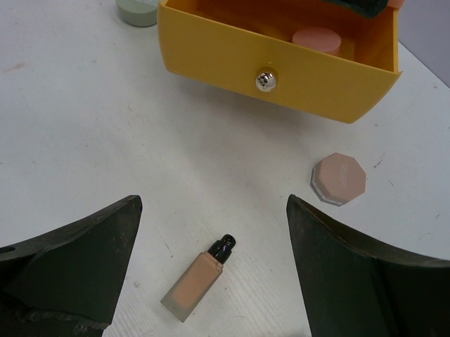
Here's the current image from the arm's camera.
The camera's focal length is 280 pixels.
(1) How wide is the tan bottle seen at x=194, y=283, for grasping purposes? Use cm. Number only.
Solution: 3.0
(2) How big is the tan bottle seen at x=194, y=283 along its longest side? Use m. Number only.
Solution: 0.099
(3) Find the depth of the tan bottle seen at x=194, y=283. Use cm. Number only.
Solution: 28.4
